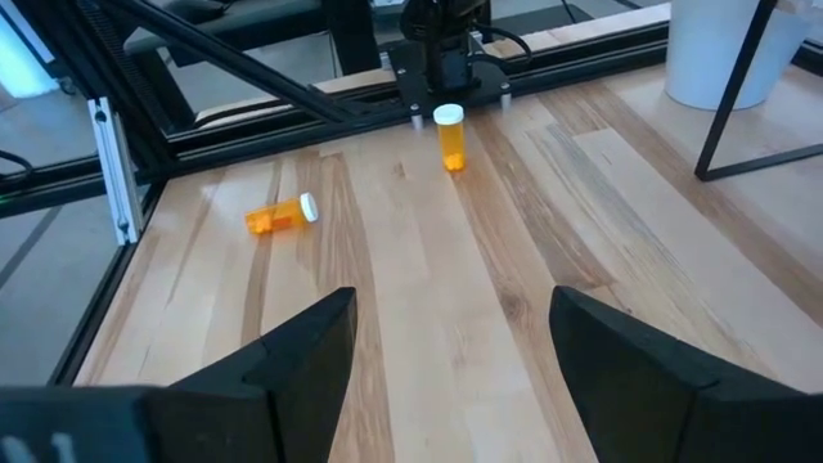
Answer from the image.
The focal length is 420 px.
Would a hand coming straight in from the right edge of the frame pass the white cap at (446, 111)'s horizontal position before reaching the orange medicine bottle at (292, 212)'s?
yes
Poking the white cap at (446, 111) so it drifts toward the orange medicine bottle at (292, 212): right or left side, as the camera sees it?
right
